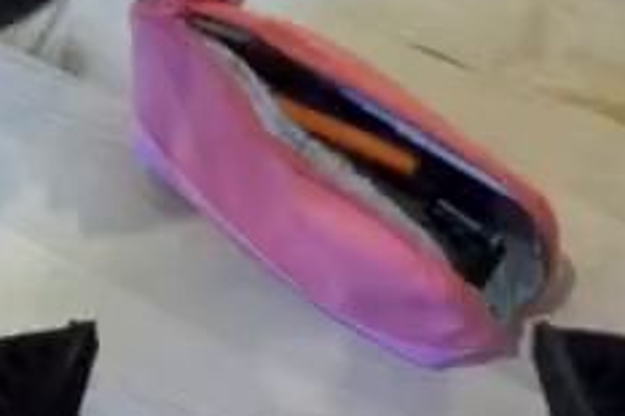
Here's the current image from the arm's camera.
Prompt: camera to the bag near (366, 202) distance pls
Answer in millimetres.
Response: 403

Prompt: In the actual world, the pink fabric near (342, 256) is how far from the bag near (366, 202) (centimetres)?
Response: 3.0

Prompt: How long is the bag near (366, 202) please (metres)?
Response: 0.216

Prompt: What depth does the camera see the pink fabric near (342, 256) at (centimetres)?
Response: 42.1

